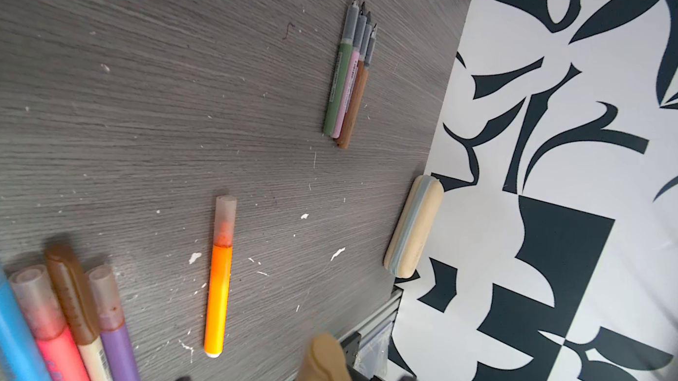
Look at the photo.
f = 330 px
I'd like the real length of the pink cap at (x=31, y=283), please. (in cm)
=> 3.7cm
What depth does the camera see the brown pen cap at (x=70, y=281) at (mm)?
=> 171mm
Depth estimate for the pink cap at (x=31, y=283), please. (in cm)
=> 15.9cm
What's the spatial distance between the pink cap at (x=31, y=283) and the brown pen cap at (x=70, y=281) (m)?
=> 0.016m
